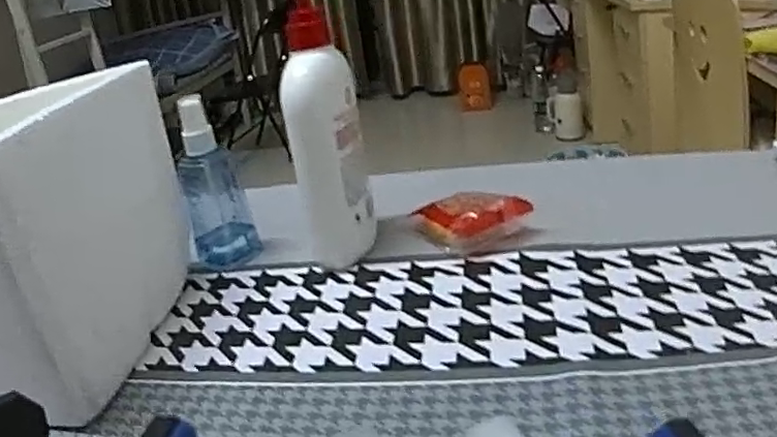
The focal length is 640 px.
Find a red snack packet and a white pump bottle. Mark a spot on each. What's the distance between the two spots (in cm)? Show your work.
Red snack packet: at (472, 216), depth ≈ 41.3 cm
White pump bottle: at (328, 157), depth ≈ 38.6 cm
Gap in the image plane ≈ 9.7 cm
Depth gap = 41.3 - 38.6 = 2.7 cm
Total distance = sqrt(gap in the image plane^2 + depth gap^2) = sqrt(9.7^2 + 2.7^2) = 10.1 cm
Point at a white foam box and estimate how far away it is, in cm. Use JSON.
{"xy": [25, 224], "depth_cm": 25.7}
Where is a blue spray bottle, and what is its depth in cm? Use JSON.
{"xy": [210, 193], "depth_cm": 42.5}
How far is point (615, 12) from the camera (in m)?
1.858
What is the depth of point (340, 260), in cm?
41.8
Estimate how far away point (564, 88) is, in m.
2.741
